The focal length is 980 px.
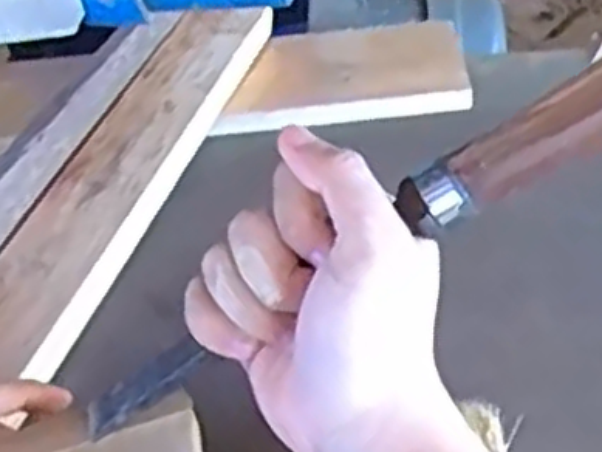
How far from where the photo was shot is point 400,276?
13.65 inches

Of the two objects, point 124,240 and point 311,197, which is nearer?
point 311,197

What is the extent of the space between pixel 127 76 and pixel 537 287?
1.033 feet

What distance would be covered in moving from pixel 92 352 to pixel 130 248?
0.064m

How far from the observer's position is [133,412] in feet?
1.325

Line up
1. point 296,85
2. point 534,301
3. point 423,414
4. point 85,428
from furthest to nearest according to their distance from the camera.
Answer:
1. point 296,85
2. point 534,301
3. point 85,428
4. point 423,414

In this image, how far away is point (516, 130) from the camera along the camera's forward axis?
35.7cm

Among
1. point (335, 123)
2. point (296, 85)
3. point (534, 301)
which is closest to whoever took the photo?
point (534, 301)

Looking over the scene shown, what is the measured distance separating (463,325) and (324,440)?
0.201m

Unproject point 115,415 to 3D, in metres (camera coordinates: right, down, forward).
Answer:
(-0.076, 0.077, 0.402)

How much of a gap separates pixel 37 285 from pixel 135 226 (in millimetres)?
73

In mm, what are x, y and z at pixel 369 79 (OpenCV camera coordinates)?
(48, -104, 690)

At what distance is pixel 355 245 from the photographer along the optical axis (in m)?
0.344

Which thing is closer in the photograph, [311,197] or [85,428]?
[311,197]

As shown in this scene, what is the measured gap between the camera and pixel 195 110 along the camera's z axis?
0.642 metres

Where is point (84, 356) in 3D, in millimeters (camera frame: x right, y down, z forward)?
(-122, 73, 553)

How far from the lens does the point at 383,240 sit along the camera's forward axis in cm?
34.6

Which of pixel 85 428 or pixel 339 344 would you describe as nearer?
pixel 339 344

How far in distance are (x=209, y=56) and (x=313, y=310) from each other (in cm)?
36.5

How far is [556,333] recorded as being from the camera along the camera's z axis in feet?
1.726

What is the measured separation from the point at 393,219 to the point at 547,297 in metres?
0.206

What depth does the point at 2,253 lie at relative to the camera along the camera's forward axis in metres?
0.559

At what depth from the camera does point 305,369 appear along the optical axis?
363mm
